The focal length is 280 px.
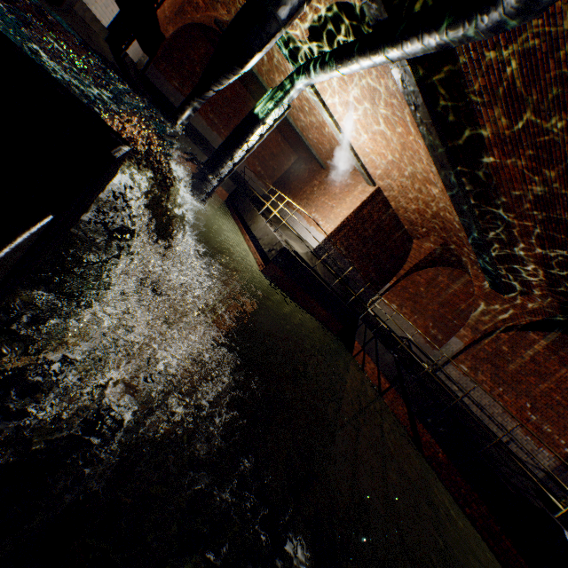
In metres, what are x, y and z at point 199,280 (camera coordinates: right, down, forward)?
(-3.91, -0.14, 13.09)

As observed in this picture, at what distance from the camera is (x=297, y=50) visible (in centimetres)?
877

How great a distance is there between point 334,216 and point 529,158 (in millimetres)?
7854

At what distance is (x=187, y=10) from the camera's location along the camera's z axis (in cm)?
1120

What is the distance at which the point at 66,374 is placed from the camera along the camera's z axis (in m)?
6.04

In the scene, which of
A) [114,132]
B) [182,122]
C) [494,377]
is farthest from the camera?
[182,122]

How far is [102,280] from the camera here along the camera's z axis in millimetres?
9234

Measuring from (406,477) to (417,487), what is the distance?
35 cm

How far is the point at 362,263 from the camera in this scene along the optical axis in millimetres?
13789

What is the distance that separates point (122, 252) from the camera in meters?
3.62

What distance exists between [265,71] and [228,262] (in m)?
8.68

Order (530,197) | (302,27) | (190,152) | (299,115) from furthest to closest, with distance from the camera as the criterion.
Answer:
1. (190,152)
2. (299,115)
3. (302,27)
4. (530,197)

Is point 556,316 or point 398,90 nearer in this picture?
point 398,90

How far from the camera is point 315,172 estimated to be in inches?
664

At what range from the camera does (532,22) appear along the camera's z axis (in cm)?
384

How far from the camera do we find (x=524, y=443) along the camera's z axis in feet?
28.0

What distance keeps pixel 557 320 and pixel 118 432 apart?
1304cm

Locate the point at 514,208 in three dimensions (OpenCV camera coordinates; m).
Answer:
(5.48, -1.81, 6.76)

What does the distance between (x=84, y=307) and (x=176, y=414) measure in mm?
3841

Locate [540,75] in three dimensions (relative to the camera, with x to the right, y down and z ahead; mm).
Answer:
(3848, -3117, 4254)

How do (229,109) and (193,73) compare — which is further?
(229,109)

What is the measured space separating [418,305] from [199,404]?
10.4 m
